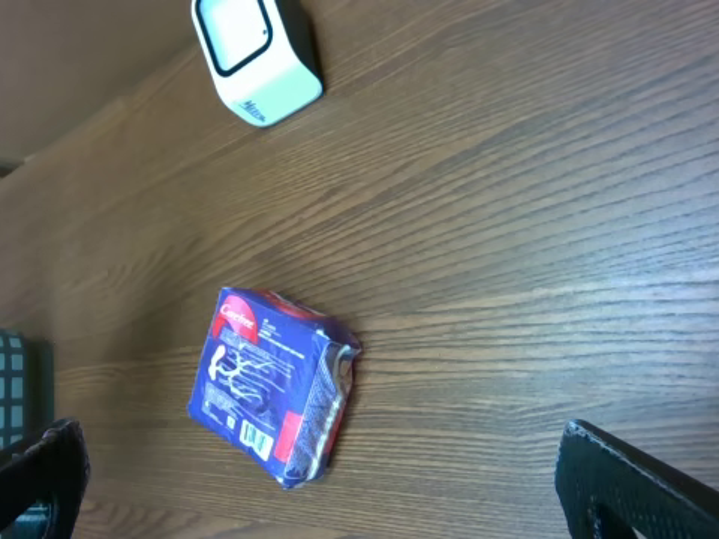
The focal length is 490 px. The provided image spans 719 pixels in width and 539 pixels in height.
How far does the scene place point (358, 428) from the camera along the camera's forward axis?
384 millimetres

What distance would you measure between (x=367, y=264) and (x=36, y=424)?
0.528 metres

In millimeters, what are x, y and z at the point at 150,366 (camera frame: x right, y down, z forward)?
(-239, 110, 536)

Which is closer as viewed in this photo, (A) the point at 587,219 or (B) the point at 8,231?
(A) the point at 587,219

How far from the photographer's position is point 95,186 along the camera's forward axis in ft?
2.177

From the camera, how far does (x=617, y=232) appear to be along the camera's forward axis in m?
0.311

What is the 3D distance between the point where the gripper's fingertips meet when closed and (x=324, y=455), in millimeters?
299

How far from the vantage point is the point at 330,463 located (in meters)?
0.393

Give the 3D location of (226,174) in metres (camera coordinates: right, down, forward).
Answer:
(-0.143, -0.102, 0.513)

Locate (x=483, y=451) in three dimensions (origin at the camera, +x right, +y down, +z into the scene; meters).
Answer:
(0.082, 0.122, 0.333)

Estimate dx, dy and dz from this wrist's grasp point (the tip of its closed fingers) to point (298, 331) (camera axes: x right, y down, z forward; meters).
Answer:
(-0.037, 0.011, 0.260)

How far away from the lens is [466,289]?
14.03 inches

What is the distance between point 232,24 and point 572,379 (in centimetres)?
39.5

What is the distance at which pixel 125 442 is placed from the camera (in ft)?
1.774

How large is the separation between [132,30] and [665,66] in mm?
563

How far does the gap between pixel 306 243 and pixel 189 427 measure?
23.0 centimetres

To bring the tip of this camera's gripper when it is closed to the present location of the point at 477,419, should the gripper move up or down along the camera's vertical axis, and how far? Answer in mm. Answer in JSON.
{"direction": "down", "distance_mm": 68}

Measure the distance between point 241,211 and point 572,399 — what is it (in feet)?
1.119

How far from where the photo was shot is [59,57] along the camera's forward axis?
612 mm

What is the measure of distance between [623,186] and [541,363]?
4.78 inches

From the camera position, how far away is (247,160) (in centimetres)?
49.8

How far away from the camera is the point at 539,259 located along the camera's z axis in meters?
0.333

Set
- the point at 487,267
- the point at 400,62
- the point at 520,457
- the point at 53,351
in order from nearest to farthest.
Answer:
the point at 520,457 → the point at 487,267 → the point at 400,62 → the point at 53,351

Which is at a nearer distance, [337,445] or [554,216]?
[554,216]

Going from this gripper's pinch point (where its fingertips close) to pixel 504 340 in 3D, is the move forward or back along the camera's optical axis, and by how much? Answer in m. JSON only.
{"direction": "forward", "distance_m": 0.242}

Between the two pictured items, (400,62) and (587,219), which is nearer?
(587,219)

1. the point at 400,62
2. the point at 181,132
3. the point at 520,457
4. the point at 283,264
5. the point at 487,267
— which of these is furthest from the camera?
the point at 181,132
